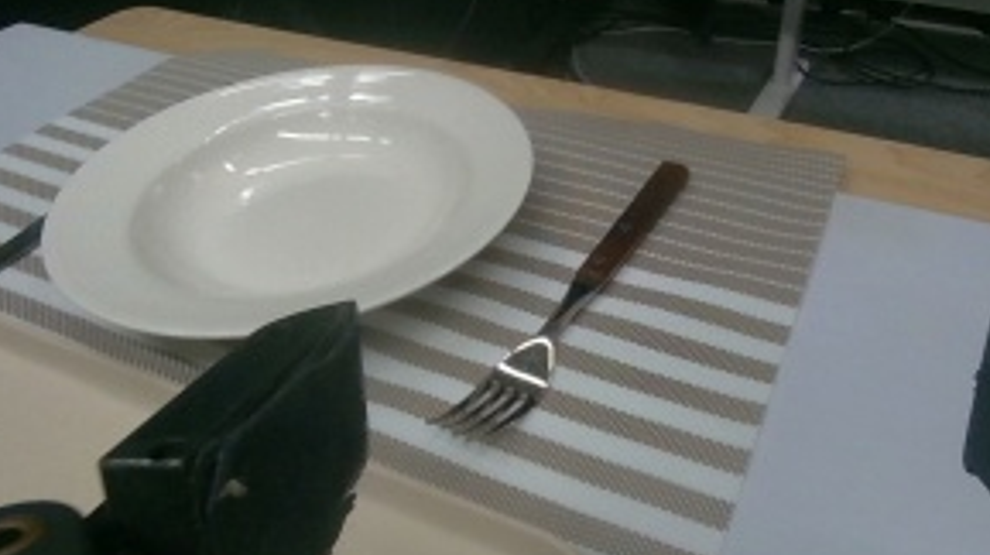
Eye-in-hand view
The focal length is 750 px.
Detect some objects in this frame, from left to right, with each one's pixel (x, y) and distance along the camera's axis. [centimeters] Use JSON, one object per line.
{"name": "white plate", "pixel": [234, 210], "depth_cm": 36.7}
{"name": "fork with wooden handle", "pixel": [515, 385], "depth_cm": 28.9}

